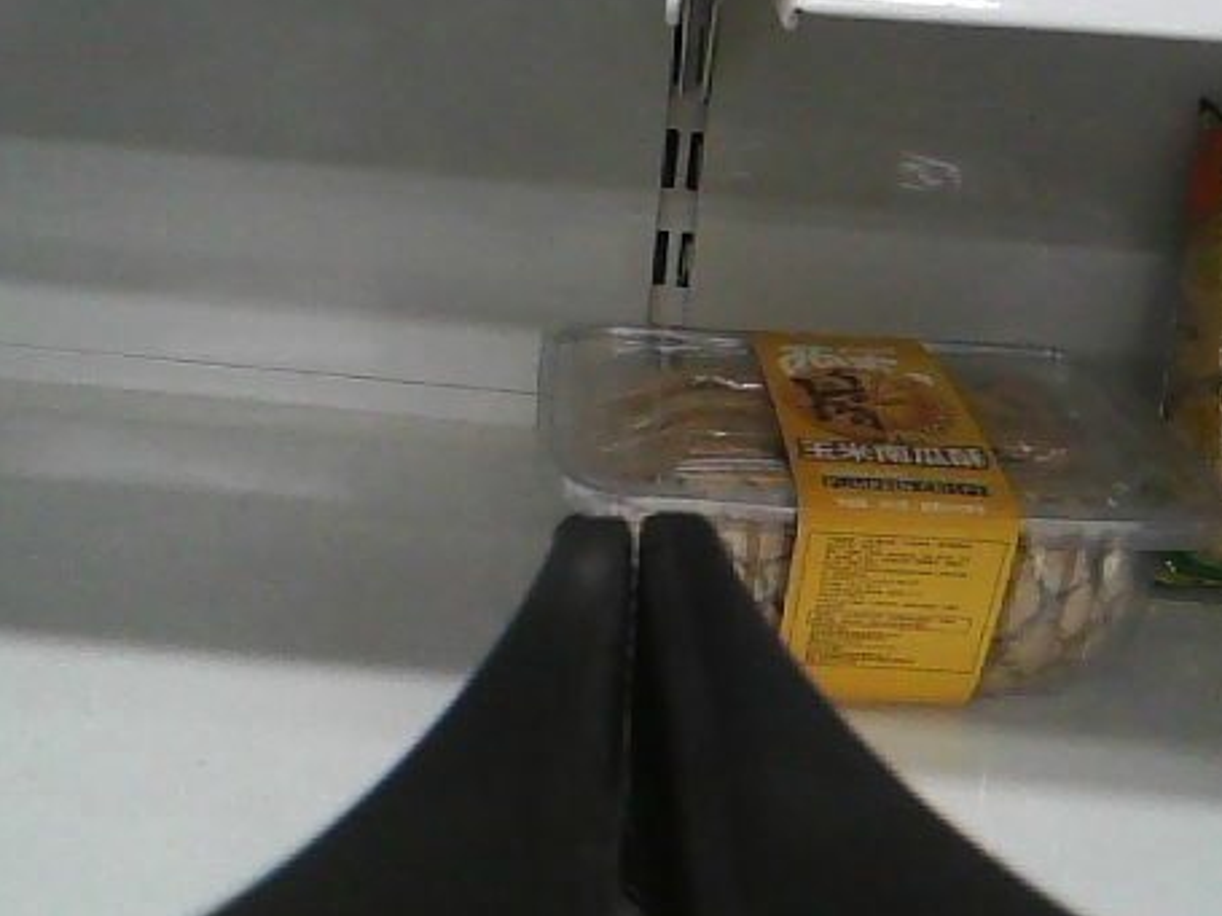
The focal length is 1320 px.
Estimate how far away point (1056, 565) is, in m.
0.443
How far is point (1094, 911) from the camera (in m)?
0.396
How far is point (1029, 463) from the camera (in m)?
0.469
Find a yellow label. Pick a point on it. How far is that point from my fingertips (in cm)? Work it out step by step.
Where the fingertips would meet: pixel (640, 612), depth ≈ 12.0 cm
Yellow label: pixel (911, 517), depth ≈ 43.0 cm
Ahead = object depth - fingertip depth = 43.0 - 12.0 = 31.0 cm
Right of the fingertips ≈ 8.8 cm
Down from the fingertips ≈ 4.6 cm
Total distance = √(ahead² + right² + down²) = √(31.0² + 8.8² + 4.6²) = 32.6 cm
